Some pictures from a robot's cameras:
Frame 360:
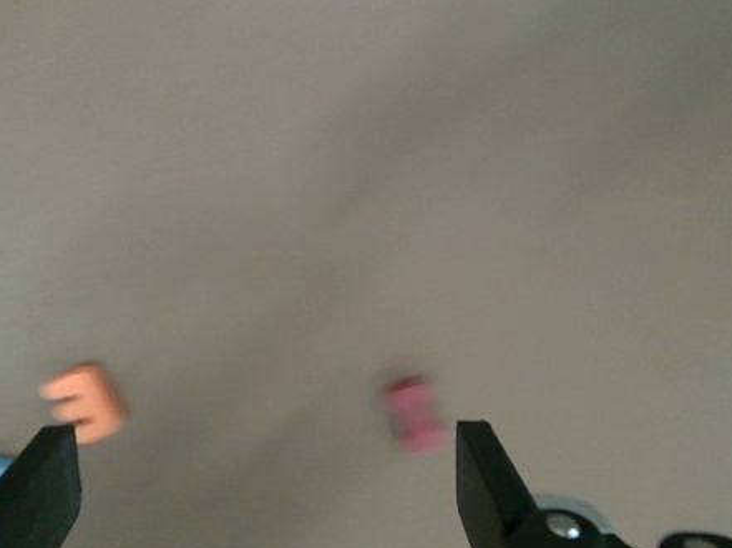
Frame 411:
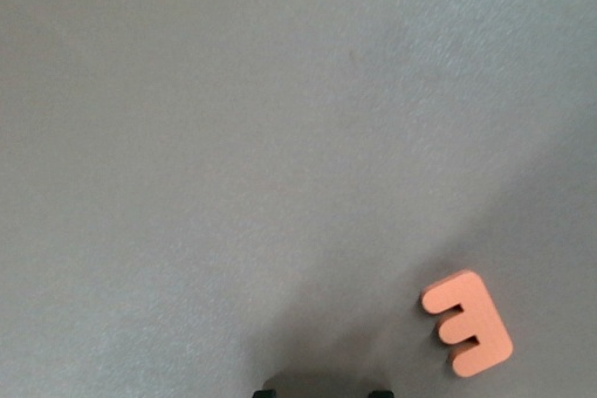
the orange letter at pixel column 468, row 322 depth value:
0.146 m
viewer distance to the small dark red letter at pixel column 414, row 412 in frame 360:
0.281 m
